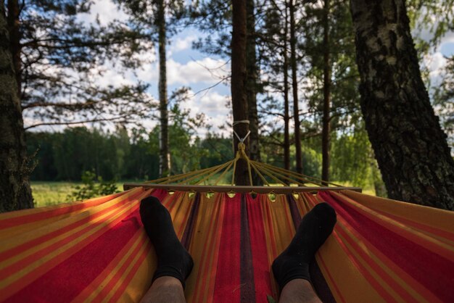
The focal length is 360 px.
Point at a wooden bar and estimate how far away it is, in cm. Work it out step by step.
Pixel: (238, 189)
Edge pixels: (123, 187), (360, 189)
Span in pixels = sqrt((360 - 123)^2 + (189 - 187)^2) = 237 px
Actual span: about 99.0 cm
Distance from the camera = focal length * actual span / span in pixels = 360 * 99.0 / 237 = 150.4 cm
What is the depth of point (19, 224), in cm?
111.0
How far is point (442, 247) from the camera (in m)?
1.10
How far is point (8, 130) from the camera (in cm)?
164.9
